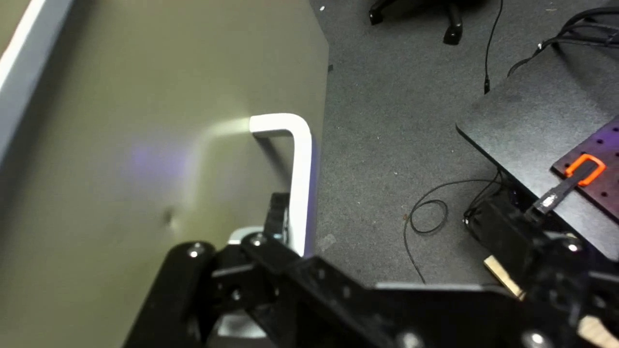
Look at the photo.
Operator: Distance of the spot at [375, 153] from the lens? Round it.
Robot: Roughly 5 feet.
Operator: Depth reading at the spot at [426, 128]? Round it.
Robot: The camera is 4 feet from the spot at [426, 128].
Operator: How much distance separates the camera from the spot at [373, 275]? Round it.
Robot: 4 feet, roughly.
Operator: In three-dimensional space, how far apart are the spot at [294, 239] and the spot at [373, 275]? Round it.
Robot: Approximately 4 feet.
